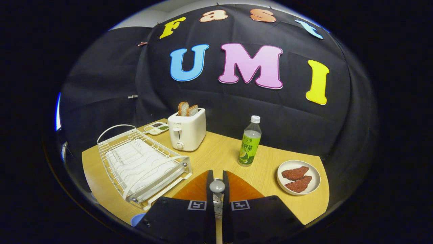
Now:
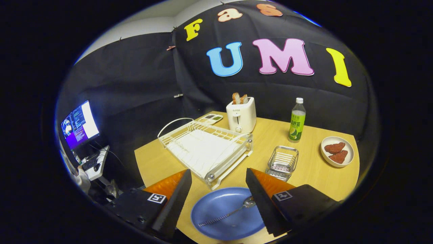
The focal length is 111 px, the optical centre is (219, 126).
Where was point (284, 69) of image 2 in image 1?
[247, 80]
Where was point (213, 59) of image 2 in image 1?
[174, 61]
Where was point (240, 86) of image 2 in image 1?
[194, 94]
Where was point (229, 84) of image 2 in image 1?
[184, 90]
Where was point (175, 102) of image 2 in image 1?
[128, 104]
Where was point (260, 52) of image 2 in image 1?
[226, 57]
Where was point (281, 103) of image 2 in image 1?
[238, 118]
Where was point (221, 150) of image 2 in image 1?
[155, 169]
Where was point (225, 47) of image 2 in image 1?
[191, 48]
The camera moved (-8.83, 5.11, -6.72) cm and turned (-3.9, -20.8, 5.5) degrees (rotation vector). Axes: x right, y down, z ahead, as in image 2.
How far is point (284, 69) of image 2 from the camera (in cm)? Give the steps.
Match in image 1: (247, 80)
Lens distortion: too large to triangulate
Estimated depth ≈ 49.5 cm
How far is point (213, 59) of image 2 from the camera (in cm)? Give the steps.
Match in image 1: (174, 61)
Lens distortion: too large to triangulate
Estimated depth ≈ 73.2 cm
